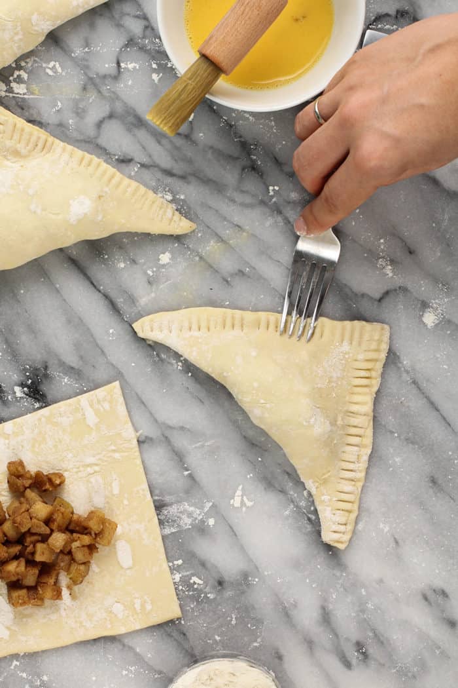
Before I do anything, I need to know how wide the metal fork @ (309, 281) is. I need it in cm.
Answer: Roughly 2.2 centimeters.
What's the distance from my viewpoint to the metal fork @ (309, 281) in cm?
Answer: Roughly 50.5 centimeters.
